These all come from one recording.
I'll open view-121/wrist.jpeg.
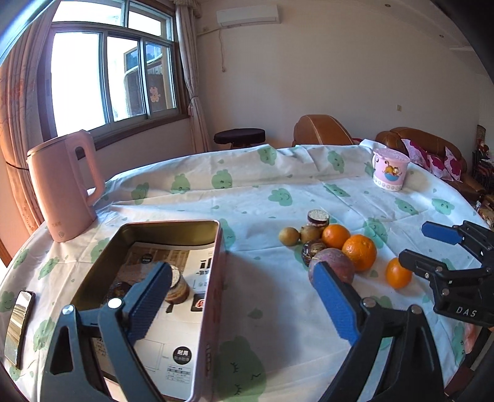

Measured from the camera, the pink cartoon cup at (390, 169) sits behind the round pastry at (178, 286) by 16 cm.
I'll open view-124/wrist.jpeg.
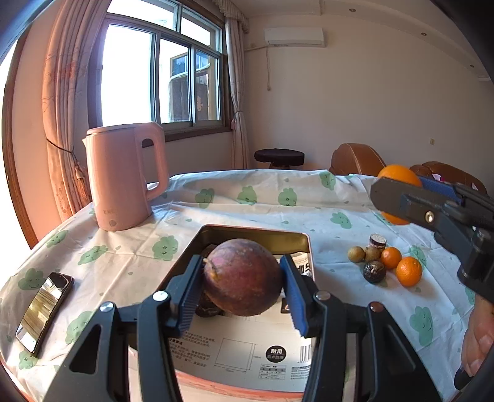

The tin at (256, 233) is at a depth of 26 cm.
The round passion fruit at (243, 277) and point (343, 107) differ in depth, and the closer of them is the round passion fruit at (243, 277).
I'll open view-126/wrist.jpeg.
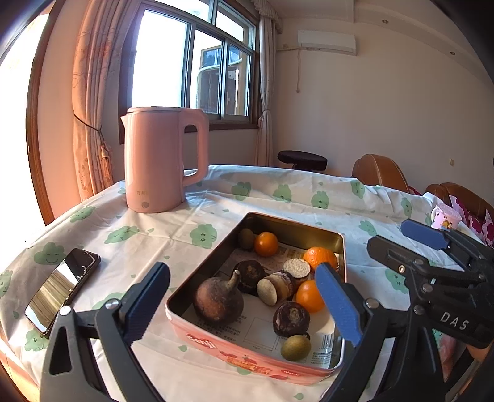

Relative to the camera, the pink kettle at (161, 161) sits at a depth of 33 cm.
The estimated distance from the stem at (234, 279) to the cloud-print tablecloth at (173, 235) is 17 cm.
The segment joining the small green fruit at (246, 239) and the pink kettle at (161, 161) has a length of 22 cm.
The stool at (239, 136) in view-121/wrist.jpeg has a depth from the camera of 192 cm.
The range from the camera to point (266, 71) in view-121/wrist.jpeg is 190 cm.
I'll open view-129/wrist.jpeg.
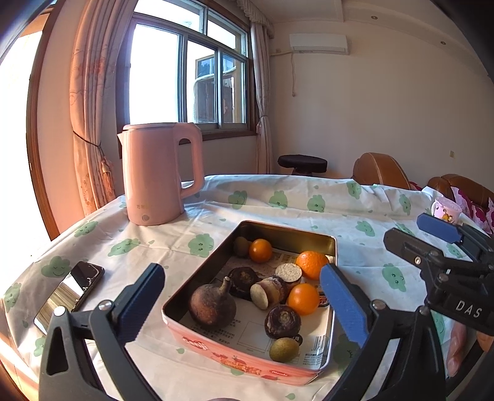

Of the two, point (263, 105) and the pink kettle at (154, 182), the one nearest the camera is the pink kettle at (154, 182).
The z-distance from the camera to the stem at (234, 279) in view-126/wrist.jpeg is 16 cm.
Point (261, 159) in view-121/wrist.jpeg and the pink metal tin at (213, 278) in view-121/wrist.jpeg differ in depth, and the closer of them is the pink metal tin at (213, 278) in view-121/wrist.jpeg.
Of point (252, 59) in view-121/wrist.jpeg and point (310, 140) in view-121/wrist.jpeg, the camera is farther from point (252, 59) in view-121/wrist.jpeg.
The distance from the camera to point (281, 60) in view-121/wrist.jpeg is 178 cm.
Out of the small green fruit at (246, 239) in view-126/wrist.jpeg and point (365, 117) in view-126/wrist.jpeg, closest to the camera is the small green fruit at (246, 239) in view-126/wrist.jpeg.
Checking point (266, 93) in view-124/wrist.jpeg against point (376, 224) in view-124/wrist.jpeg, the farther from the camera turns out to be point (266, 93) in view-124/wrist.jpeg.
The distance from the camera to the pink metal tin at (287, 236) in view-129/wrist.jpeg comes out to 28 cm.
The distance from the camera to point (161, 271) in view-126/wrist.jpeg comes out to 10 cm.
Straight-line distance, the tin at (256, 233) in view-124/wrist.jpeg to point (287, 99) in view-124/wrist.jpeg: 248 cm.
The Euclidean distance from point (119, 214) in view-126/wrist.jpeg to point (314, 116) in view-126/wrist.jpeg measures 252 cm.
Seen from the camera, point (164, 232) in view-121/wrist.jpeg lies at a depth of 24 cm.
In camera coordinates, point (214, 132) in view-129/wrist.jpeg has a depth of 161 cm.
